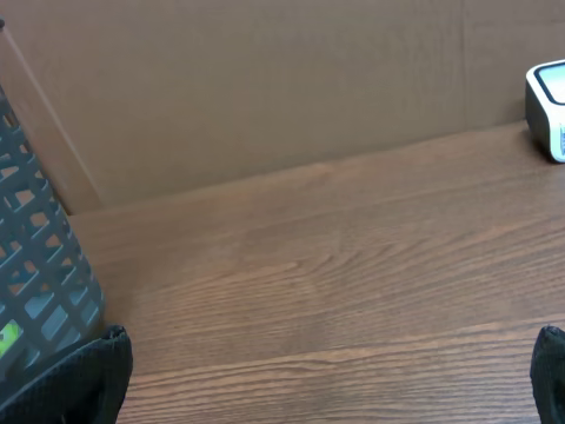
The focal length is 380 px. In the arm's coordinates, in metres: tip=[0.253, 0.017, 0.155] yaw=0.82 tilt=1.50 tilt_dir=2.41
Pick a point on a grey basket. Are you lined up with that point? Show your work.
Grey basket: at (25, 295)
Where the gripper would land, going straight down: below the image
Error right in the image ≈ -0.234 m
Error up in the image ≈ 0.138 m
Image right, in the arm's axes = (cos(yaw), sin(yaw)) = (cos(0.82), sin(0.82)) = (0.682, 0.731)
Image up, in the arm's axes = (-sin(yaw), cos(yaw)) = (-0.731, 0.682)
Move = error right × image right + error up × image up = -0.234 × (0.682, 0.731) + 0.138 × (-0.731, 0.682) = (-0.260, -0.077) m
New position = tip + move = (0.253, 0.017) + (-0.260, -0.077) = (-0.007, -0.060) m
Length of the move = √((-0.260)² + (-0.077)²) = 0.271 m
Lined up (within 0.02 m)? 0.271 ≥ 0.02, so no
